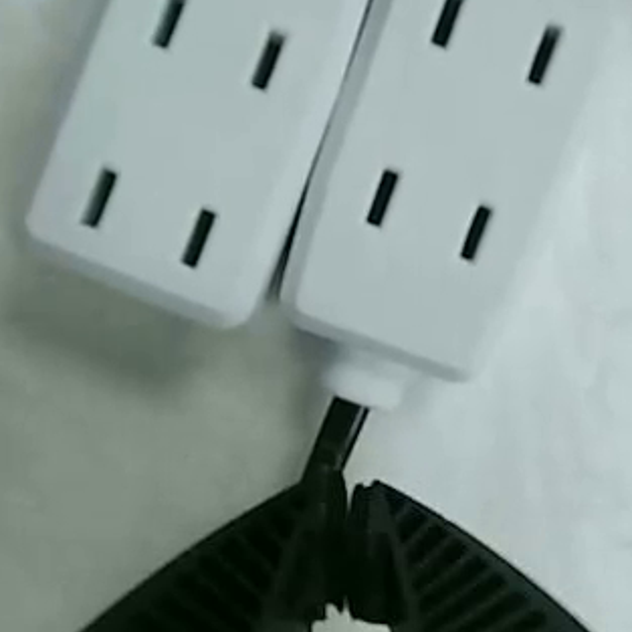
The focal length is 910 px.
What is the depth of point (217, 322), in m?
0.11
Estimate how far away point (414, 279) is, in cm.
11.0
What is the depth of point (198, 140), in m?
0.11
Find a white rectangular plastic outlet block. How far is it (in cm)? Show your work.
Pixel: (170, 188)
Endpoints: (87, 57), (317, 144)
Span in pixels = sqrt((317 - 87)^2 + (144 - 57)^2) = 246 px
Actual span ≈ 2.8 cm
Distance = focal length * actual span / span in pixels = 910 * 2.8 / 246 = 10.4 cm
